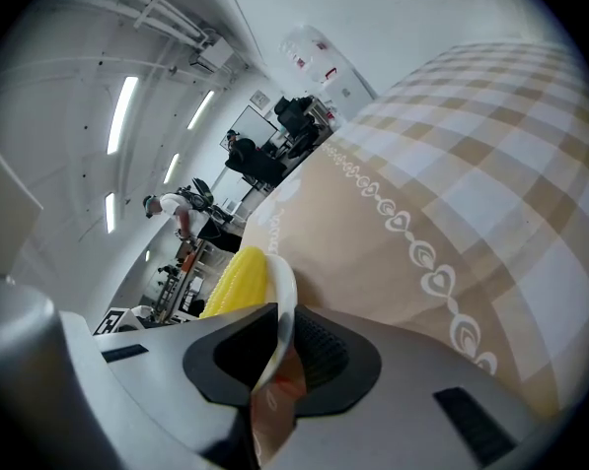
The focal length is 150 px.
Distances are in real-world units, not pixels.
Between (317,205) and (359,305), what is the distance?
13.0 centimetres

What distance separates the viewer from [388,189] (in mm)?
113

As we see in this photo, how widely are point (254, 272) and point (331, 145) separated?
260mm

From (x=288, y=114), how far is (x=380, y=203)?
189.5 centimetres

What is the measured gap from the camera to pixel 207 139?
7.816 feet

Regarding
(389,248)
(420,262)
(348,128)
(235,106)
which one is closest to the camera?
(420,262)

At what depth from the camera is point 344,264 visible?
0.363 ft

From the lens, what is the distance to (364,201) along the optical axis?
0.421 ft

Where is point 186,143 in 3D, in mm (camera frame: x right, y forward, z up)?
(-2186, 2267, 1842)

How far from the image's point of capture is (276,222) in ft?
0.800

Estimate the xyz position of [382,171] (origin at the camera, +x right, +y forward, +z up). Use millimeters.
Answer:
(88, 128, 62)

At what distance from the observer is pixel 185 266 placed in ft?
4.325

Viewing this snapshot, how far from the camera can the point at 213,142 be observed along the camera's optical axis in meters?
2.449

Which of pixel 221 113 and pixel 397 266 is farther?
pixel 221 113

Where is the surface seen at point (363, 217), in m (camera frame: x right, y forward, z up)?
(0.060, 0.120, 0.015)

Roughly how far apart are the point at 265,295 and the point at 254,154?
3.583 feet

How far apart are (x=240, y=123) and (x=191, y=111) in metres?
1.091

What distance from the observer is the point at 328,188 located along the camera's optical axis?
0.185m

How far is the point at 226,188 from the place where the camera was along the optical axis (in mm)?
3079

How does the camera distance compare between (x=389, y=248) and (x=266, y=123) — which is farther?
(x=266, y=123)

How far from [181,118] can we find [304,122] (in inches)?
88.71

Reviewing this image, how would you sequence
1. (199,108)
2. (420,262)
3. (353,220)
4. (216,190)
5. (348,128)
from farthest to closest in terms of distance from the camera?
(216,190) > (199,108) > (348,128) > (353,220) > (420,262)

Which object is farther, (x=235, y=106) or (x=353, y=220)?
(x=235, y=106)
